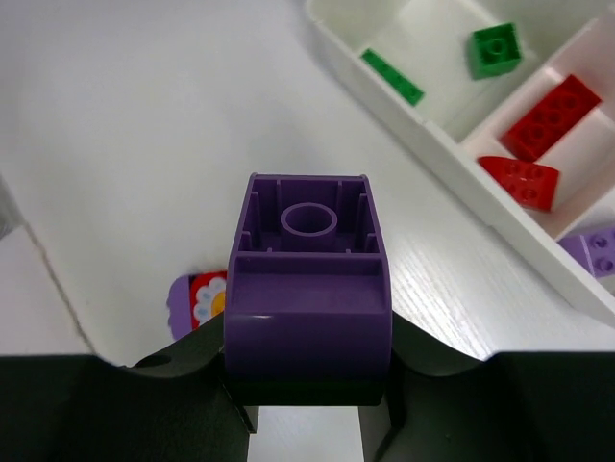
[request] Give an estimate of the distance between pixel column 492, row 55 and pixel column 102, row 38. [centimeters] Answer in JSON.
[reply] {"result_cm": 36.8}
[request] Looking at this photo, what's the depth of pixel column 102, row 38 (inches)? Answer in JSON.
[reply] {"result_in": 14.9}
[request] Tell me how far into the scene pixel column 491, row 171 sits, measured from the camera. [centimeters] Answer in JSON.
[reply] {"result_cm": 29.0}
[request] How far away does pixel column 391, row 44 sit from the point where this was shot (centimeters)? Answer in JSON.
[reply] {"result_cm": 32.7}
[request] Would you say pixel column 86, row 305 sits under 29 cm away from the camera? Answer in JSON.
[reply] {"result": false}
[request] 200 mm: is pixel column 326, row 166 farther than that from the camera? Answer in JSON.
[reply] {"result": true}
